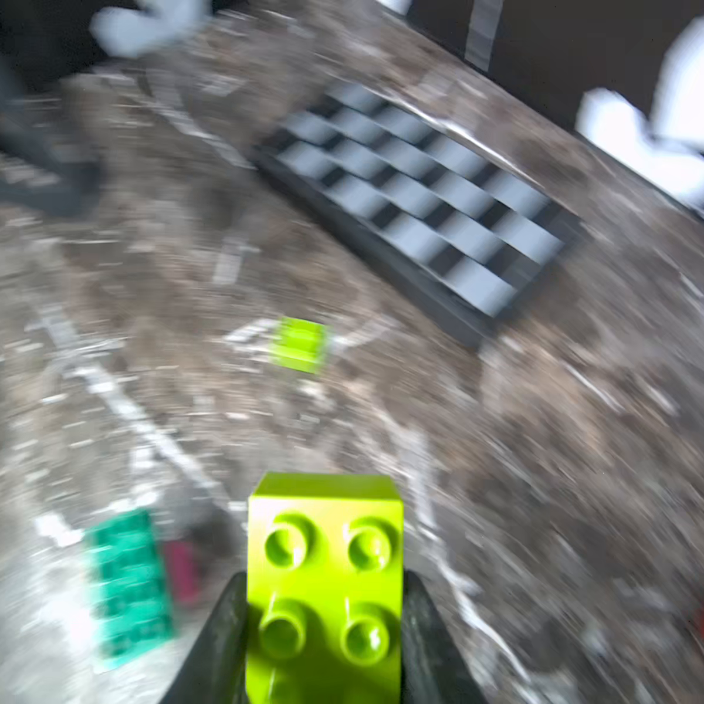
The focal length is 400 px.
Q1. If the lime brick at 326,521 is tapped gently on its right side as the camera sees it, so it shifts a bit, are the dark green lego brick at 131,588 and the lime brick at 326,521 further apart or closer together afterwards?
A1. closer together

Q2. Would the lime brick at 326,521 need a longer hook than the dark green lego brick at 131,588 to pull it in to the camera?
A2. no

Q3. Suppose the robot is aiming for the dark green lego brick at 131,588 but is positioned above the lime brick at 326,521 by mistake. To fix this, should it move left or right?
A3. left

